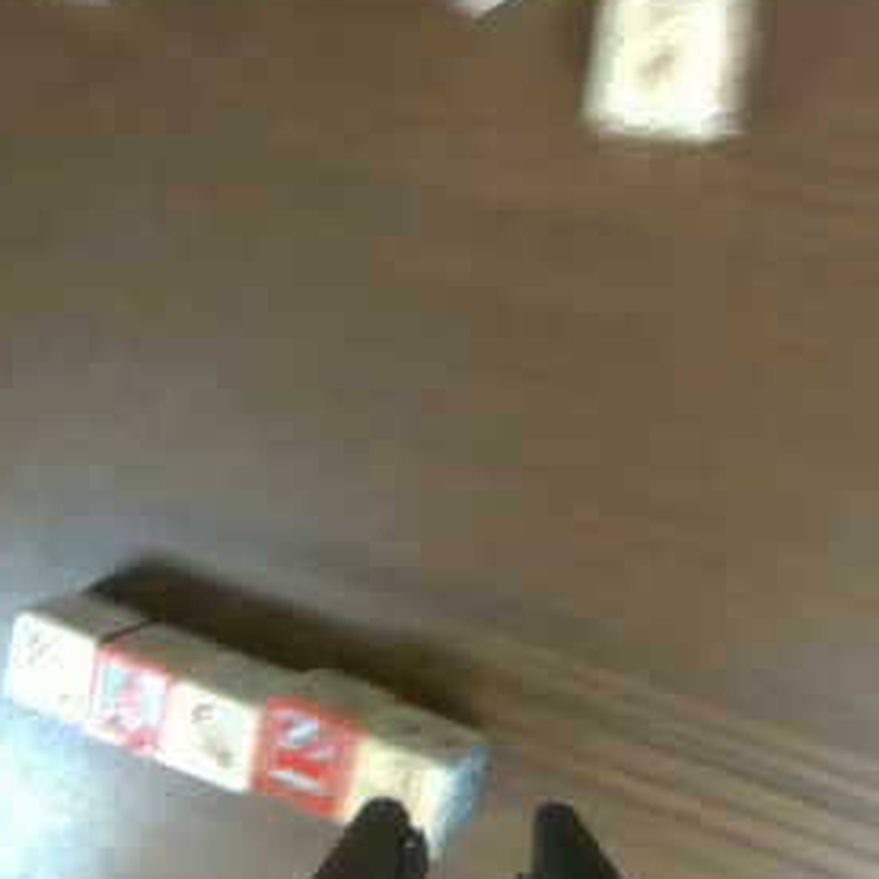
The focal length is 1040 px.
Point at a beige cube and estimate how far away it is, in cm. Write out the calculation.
Position in the image: (71, 622)
Opposite edges: (38, 707), (92, 599)
Apparent span = sqrt((92 - 38)^2 + (707 - 599)^2) = 121 px
Actual span ≈ 3.8 cm
Distance = focal length * actual span / apparent span = 1040 * 3.8 / 121 = 32.7 cm
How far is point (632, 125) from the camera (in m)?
0.284
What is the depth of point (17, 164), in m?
0.351
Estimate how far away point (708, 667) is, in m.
0.292
